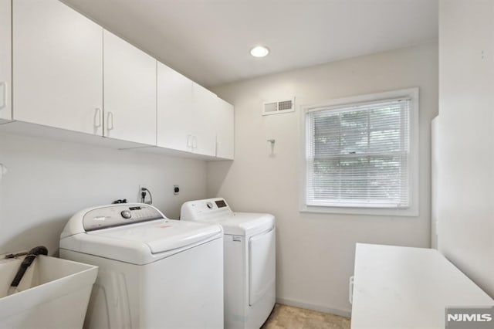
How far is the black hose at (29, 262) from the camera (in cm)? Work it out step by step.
Edge pixels: (47, 248), (10, 286)
Actual size ~ 28.4 cm
Apparent size = sqrt((47 - 10)**2 + (286 - 248)**2) = 53 px
Focal length ~ 250 px
Distance = focal length * actual size / apparent size = 250 * 28.4 / 53 = 134.0 cm
